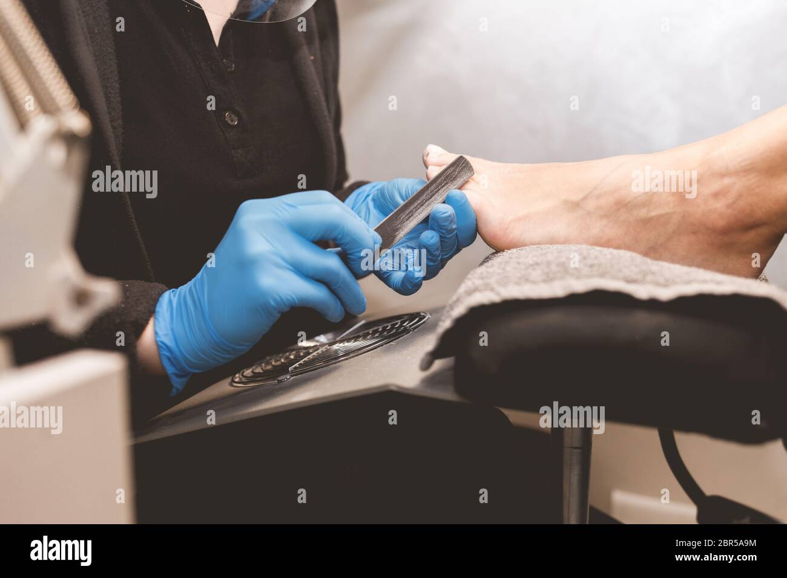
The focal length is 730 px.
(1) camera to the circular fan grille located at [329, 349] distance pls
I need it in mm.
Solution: Depth: 476 mm.
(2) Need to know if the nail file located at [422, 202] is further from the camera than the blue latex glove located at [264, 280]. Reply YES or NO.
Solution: YES
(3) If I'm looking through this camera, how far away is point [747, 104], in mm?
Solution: The camera is 646 mm from point [747, 104].
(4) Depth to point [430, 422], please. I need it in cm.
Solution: The camera is 41.4 cm from point [430, 422].
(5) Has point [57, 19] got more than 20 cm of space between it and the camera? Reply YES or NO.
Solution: YES
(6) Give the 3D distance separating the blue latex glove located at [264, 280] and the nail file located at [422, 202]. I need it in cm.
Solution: About 12.6 cm.
